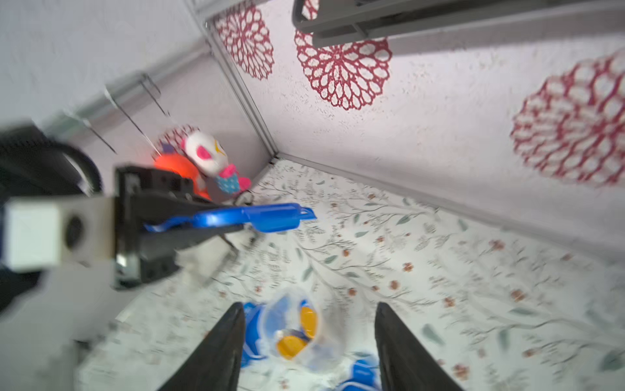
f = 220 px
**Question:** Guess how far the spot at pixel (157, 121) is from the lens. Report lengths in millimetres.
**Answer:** About 558 mm.

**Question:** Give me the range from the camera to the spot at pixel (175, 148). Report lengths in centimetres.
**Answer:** About 60 cm.

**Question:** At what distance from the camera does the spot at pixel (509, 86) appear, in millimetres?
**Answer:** About 289 mm.

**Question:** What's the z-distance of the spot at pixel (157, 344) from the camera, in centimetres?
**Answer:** About 48 cm.

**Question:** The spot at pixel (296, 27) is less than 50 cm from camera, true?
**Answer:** Yes.

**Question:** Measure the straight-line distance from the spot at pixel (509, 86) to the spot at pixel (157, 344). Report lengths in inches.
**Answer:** About 30 in.

